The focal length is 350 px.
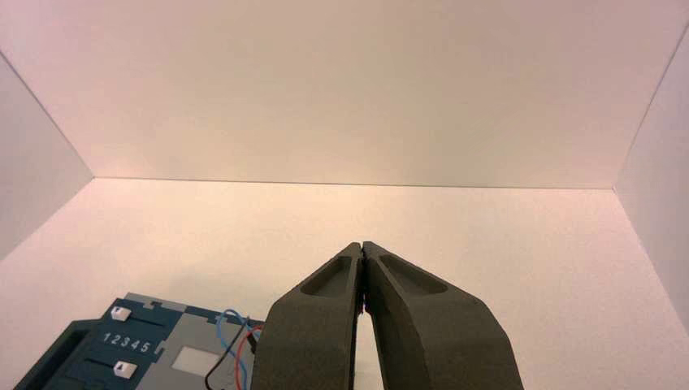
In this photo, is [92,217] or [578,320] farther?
[92,217]

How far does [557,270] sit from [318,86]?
1.466 feet

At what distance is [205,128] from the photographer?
0.668 metres

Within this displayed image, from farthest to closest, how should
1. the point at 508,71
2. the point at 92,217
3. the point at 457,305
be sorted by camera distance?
the point at 92,217
the point at 508,71
the point at 457,305

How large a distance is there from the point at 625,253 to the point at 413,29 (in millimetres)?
432

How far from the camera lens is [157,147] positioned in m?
0.731

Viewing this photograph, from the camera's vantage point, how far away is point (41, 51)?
63.1cm

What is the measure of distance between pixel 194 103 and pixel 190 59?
85 millimetres

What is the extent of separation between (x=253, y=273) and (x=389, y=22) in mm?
425

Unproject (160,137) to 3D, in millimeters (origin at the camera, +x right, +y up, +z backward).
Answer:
(-369, 123, -710)

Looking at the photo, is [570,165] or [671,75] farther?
[570,165]

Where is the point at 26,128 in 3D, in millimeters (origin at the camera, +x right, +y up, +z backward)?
(-641, 140, -702)

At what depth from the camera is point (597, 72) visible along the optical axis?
460 millimetres

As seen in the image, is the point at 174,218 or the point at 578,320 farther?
the point at 174,218

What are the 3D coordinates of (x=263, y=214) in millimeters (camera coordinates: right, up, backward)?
(-142, -34, -652)

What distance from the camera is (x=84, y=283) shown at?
593mm

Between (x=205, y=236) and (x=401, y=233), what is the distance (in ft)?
1.166

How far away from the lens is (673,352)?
0.387m

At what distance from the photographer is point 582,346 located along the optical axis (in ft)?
1.323

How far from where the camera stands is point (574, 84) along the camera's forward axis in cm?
47.6

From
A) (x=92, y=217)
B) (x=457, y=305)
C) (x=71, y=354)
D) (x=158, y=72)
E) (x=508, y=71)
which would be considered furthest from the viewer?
(x=92, y=217)

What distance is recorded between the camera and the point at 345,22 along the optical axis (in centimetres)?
48.5
